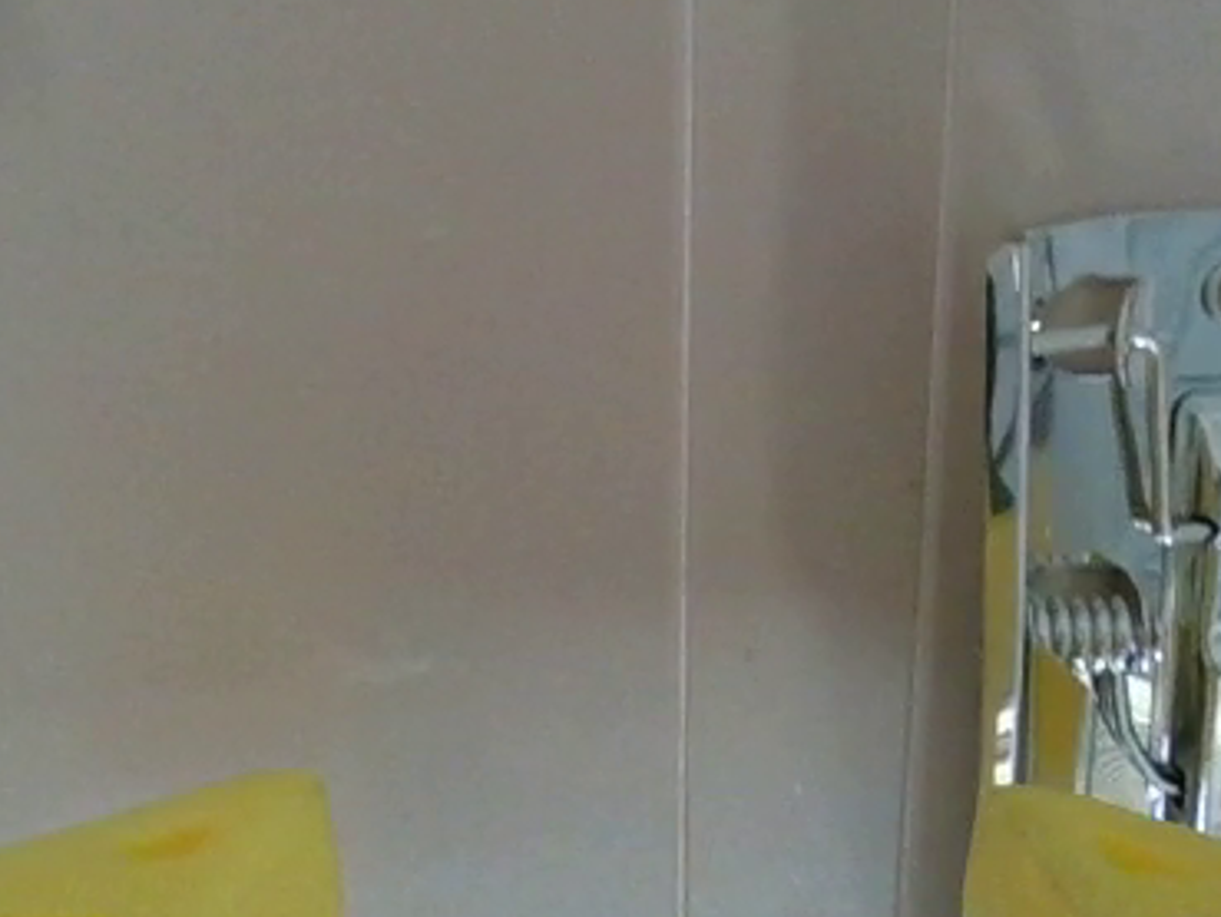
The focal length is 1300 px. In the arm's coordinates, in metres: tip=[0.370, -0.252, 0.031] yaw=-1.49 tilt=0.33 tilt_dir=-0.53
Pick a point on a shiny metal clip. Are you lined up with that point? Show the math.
Shiny metal clip: at (1166, 349)
Spot straight below the gripper: (620, 745)
Gap right in the image ≈ 0.045 m
Gap up in the image ≈ 0.034 m
Image right, in the arm's axes = (cos(yaw), sin(yaw)) = (cos(-1.49), sin(-1.49)) = (0.081, -0.997)
Image up, in the arm's axes = (-sin(yaw), cos(yaw)) = (0.997, 0.081)
Move = gap right · image right + gap up · image up = 0.045 · (0.081, -0.997) + 0.034 · (0.997, 0.081) = (0.038, -0.042) m
New position = tip + move = (0.370, -0.252) + (0.038, -0.042) = (0.408, -0.294) m
Distance to move = √(0.038² + (-0.042)²) = 0.057 m
Lined up (within 0.02 m)? 0.057 ≥ 0.02, so no
